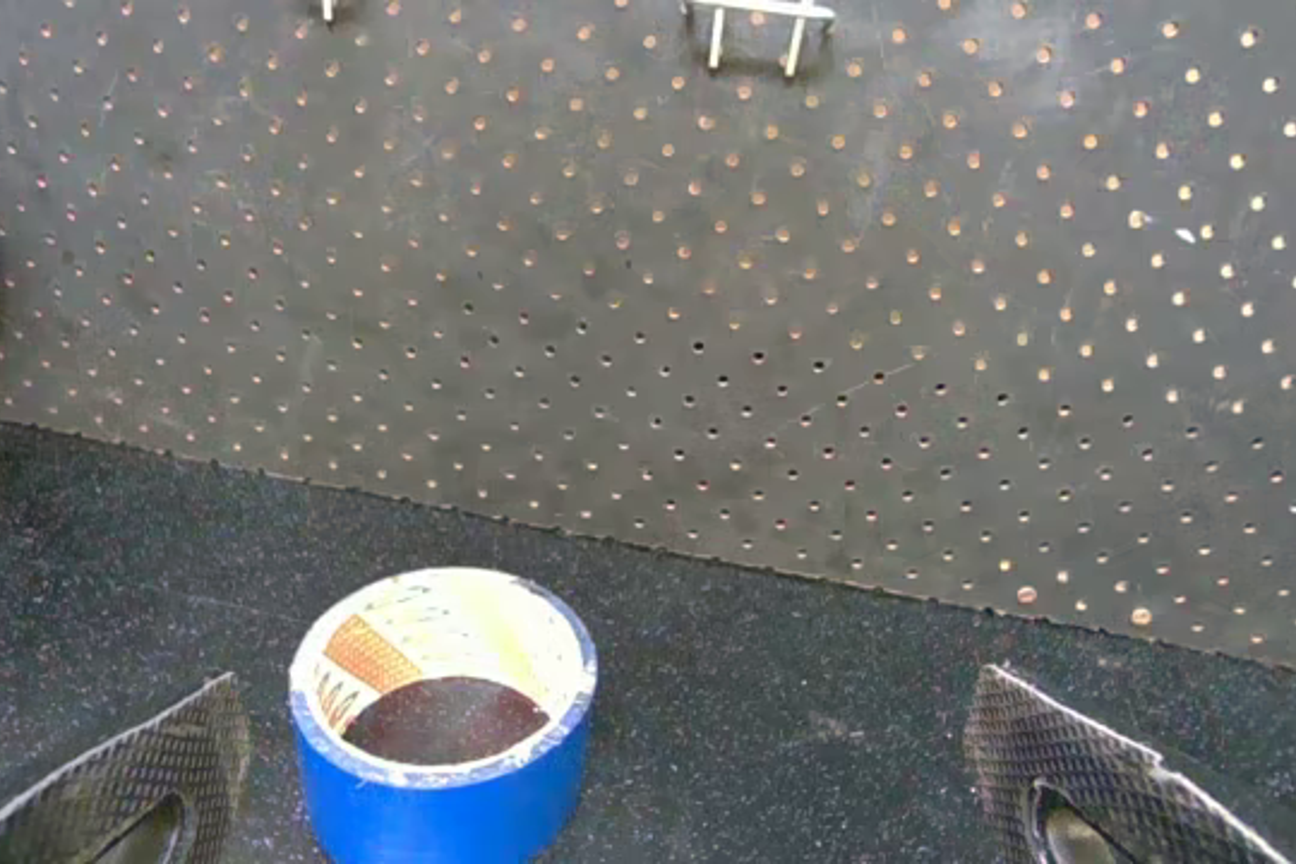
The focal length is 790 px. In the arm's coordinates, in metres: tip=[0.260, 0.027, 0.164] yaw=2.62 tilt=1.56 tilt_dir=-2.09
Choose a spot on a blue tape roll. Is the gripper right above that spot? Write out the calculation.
Blue tape roll: at (478, 812)
Where the gripper would land: below the image
Error right in the image ≈ -0.023 m
Error up in the image ≈ 0.060 m
Image right, in the arm's axes = (cos(yaw), sin(yaw)) = (cos(2.62), sin(2.62)) = (-0.867, 0.498)
Image up, in the arm's axes = (-sin(yaw), cos(yaw)) = (-0.498, -0.867)
Move = error right * image right + error up * image up = -0.023 * (-0.867, 0.498) + 0.060 * (-0.498, -0.867) = (-0.010, -0.063) m
Goal = tip + move = (0.260, 0.027) + (-0.010, -0.063) = (0.250, -0.036) m
Length of the move = sqrt((-0.010)^2 + (-0.063)^2) = 0.064 m
Lined up (within 0.02 m)? 0.064 >= 0.02, so no
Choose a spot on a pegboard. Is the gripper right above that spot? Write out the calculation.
Pegboard: at (898, 322)
Where the gripper would land: below the image
Error right in the image ≈ 0.117 m
Error up in the image ≈ 0.232 m
Image right, in the arm's axes = (cos(yaw), sin(yaw)) = (cos(2.62), sin(2.62)) = (-0.867, 0.498)
Image up, in the arm's axes = (-sin(yaw), cos(yaw)) = (-0.498, -0.867)
Move = error right * image right + error up * image up = 0.117 * (-0.867, 0.498) + 0.232 * (-0.498, -0.867) = (-0.217, -0.143) m
Goal = tip + move = (0.260, 0.027) + (-0.217, -0.143) = (0.043, -0.116) m
Length of the move = sqrt((-0.217)^2 + (-0.143)^2) = 0.260 m
Lined up (within 0.02 m)? 0.260 >= 0.02, so no
